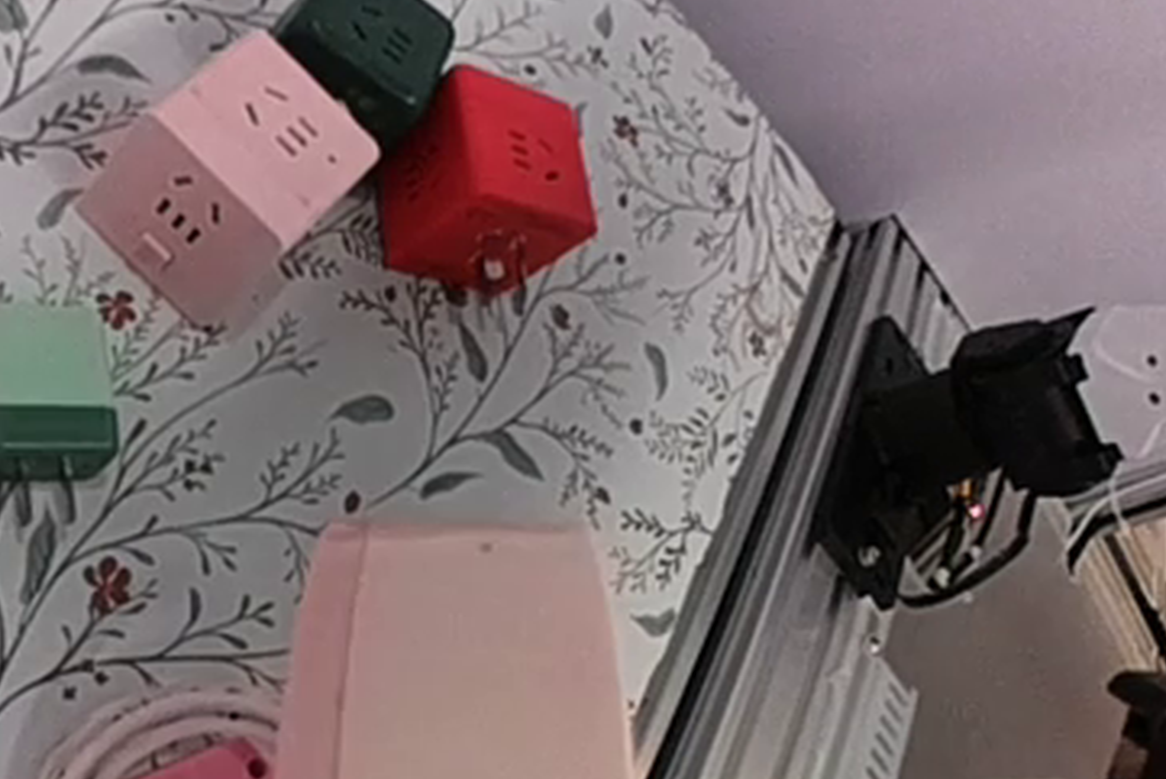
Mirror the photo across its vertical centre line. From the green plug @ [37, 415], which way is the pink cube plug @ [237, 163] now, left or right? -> left
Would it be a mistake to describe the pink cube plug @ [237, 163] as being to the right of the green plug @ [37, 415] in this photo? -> no
